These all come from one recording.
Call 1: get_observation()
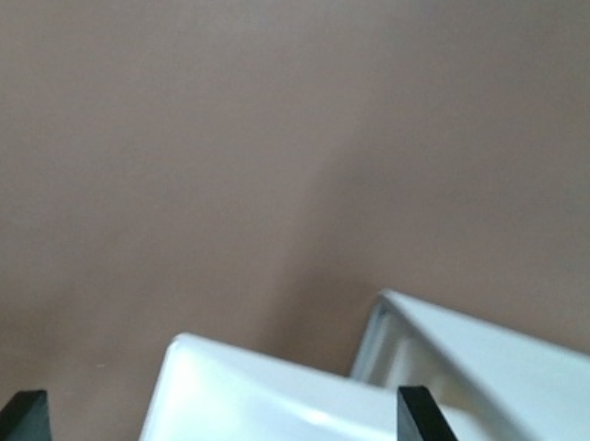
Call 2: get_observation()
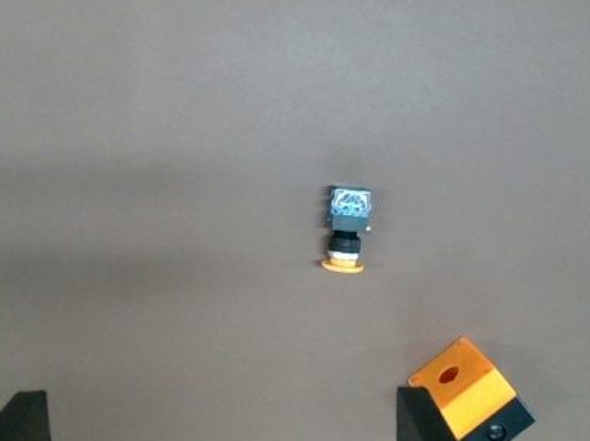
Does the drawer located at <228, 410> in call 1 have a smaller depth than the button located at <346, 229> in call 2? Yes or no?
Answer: yes
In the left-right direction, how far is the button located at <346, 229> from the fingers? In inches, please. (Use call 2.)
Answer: right 3.6
